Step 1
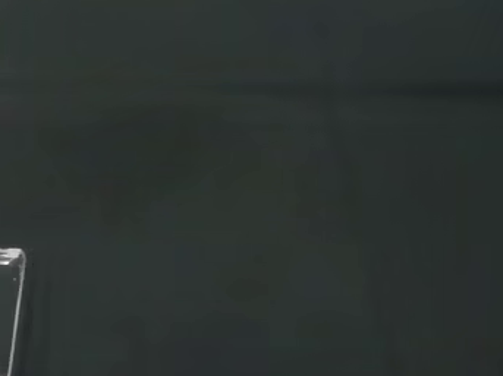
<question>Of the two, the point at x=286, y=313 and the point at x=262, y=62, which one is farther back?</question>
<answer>point at x=262, y=62</answer>
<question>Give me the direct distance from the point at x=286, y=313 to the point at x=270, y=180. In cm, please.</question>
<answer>11.0</answer>
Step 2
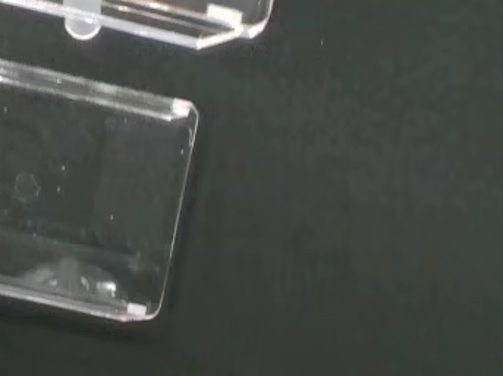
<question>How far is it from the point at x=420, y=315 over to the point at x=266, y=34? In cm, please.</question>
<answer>14.0</answer>
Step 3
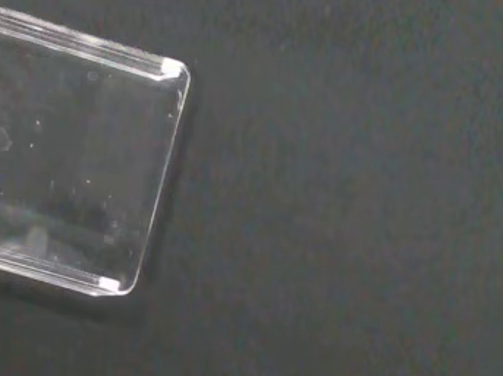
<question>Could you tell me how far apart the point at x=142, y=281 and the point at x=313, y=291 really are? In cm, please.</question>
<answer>6.2</answer>
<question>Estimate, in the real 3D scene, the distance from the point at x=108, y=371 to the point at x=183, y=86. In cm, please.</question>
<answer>11.5</answer>
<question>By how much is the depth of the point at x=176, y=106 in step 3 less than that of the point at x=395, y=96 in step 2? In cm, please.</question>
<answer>6.2</answer>
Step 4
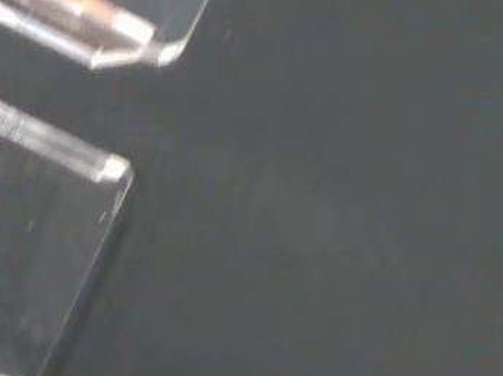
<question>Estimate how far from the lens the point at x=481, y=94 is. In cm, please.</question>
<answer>41.3</answer>
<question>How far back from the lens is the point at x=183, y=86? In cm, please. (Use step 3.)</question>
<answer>34.5</answer>
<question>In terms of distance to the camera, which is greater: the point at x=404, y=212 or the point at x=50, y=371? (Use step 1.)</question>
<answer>point at x=404, y=212</answer>
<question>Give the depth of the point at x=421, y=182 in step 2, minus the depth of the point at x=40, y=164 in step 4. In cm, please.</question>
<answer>6.2</answer>
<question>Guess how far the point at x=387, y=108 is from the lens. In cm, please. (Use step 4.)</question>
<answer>39.2</answer>
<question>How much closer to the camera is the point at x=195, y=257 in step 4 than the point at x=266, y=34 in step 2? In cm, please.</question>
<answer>7.2</answer>
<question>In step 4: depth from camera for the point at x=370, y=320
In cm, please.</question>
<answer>34.4</answer>
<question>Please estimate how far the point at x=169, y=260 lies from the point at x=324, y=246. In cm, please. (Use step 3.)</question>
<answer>5.9</answer>
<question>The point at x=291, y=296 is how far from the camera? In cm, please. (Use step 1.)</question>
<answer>53.7</answer>
